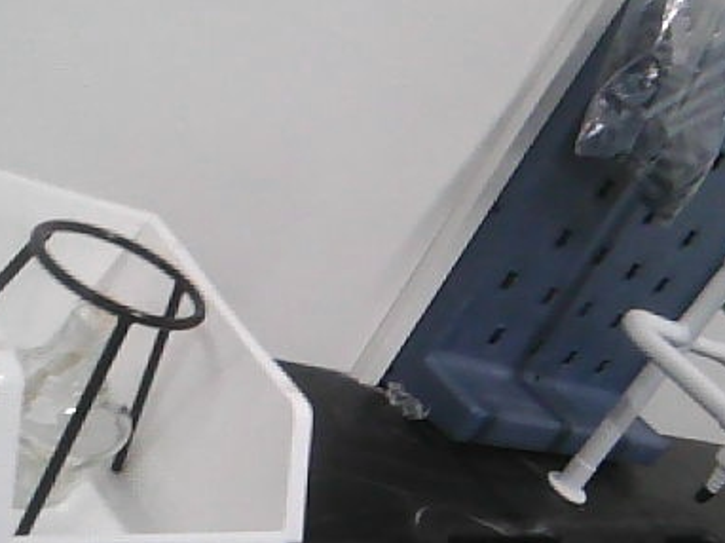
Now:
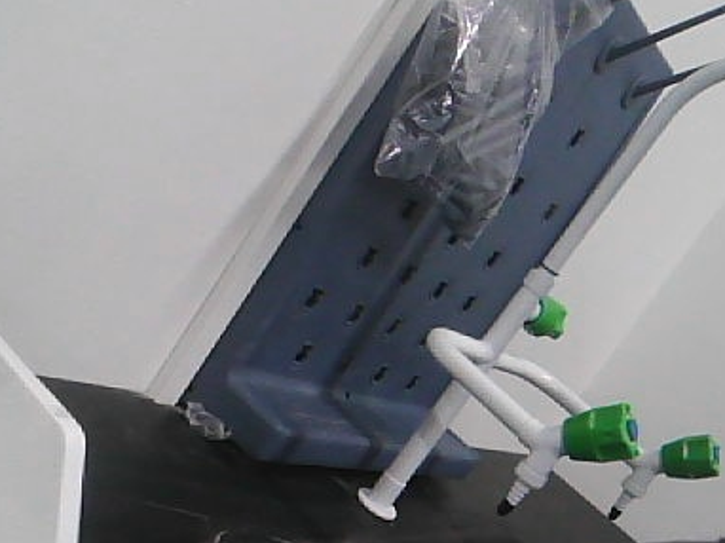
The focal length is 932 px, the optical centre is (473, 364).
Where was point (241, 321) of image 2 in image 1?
[439, 303]
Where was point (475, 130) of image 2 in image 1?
[680, 102]
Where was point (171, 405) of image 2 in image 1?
[373, 385]
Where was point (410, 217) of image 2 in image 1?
[606, 197]
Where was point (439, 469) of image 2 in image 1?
[626, 456]
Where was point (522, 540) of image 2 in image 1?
[714, 530]
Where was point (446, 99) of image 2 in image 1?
[652, 72]
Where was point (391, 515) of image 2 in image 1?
[581, 499]
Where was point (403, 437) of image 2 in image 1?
[593, 422]
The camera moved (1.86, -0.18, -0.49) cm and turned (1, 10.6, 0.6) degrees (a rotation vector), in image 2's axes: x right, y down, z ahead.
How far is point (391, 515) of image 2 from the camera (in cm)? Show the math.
Same point in image 1: (581, 499)
Lens distortion: small
Without the rotation = (581, 499) rotated by (-1, -10.6, -0.6) degrees = (410, 515)
Disparity in x = 410 - 391 = 19 px
Pixels from centre = 410 - 473 = -63 px
Depth = (focal length * move right - pixels from centre * move ahead) / disparity = (932 * 1.86 - (-63) * (-0.49)) / 19 = (1733.52 - 30.87) / 19 = 1702.65 / 19 = 89.6 cm
